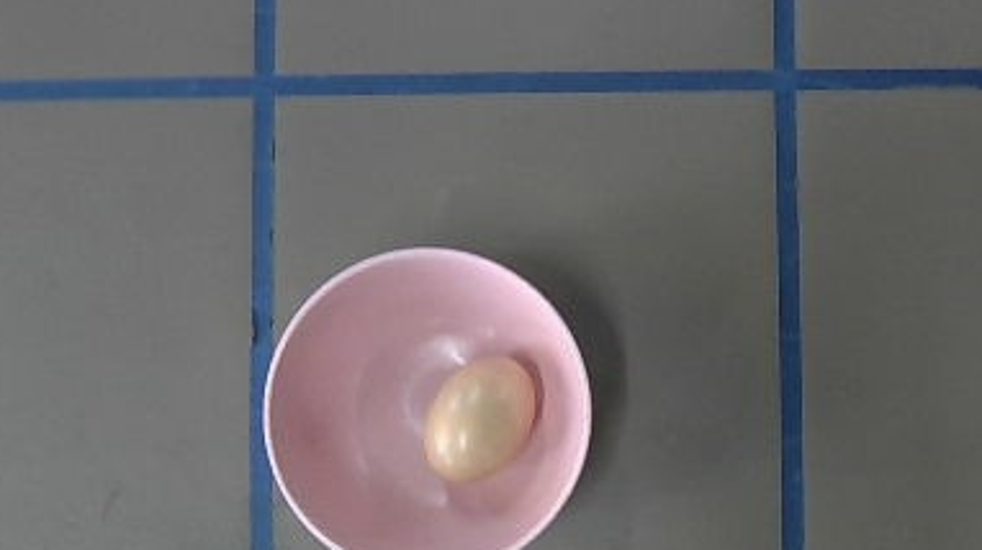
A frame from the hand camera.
The span of the egg seen at x=479, y=420 from edge to edge is 0.043 m.
In this image, the depth of the egg seen at x=479, y=420 is roughly 0.474 m.
